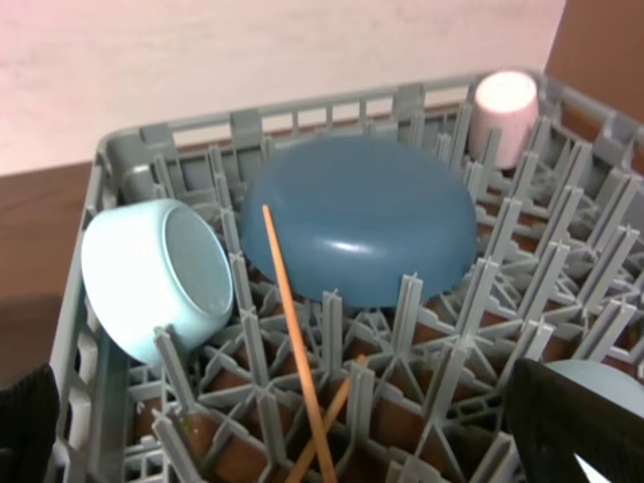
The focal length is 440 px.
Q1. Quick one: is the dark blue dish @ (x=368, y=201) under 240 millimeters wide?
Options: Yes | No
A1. Yes

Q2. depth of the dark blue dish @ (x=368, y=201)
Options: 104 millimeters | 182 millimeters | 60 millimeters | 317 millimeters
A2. 317 millimeters

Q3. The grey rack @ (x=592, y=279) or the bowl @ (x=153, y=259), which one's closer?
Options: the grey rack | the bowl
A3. the bowl

